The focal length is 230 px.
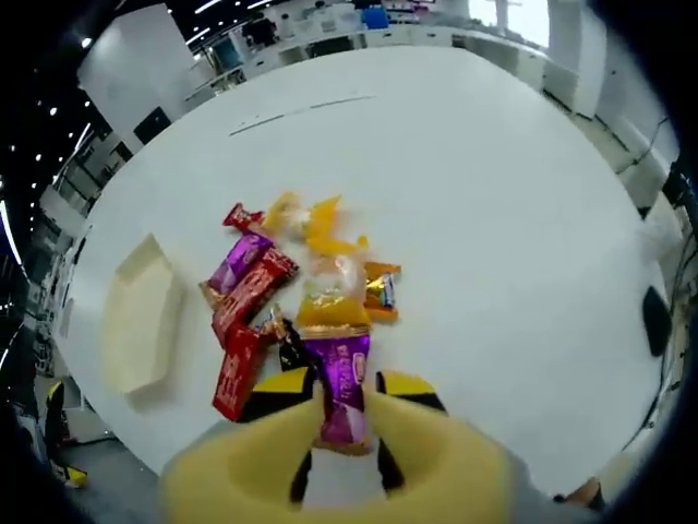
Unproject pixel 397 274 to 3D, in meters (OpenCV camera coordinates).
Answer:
(0.039, 0.005, 0.163)

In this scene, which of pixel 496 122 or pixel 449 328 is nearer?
pixel 449 328

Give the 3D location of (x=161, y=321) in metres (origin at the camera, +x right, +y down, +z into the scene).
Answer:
(-0.165, 0.049, 0.155)

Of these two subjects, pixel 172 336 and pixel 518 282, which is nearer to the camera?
pixel 518 282

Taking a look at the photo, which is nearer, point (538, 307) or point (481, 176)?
point (538, 307)

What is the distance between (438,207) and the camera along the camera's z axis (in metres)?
0.18

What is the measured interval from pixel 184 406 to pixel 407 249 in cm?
25.1

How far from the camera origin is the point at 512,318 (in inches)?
5.12

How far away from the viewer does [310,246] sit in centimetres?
18.2

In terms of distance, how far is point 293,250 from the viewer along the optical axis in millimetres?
192

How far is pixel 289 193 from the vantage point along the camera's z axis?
0.707 ft

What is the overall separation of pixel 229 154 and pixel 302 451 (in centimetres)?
40.5

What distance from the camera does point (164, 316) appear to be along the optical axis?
15.9 centimetres

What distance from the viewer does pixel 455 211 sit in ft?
0.59

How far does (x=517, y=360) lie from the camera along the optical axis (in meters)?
0.12

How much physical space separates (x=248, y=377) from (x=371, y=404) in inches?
3.78

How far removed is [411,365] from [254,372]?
11.0cm

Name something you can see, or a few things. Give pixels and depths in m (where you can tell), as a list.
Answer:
- cream tray (136, 317)
- purple snack packet (345, 393): 0.109 m
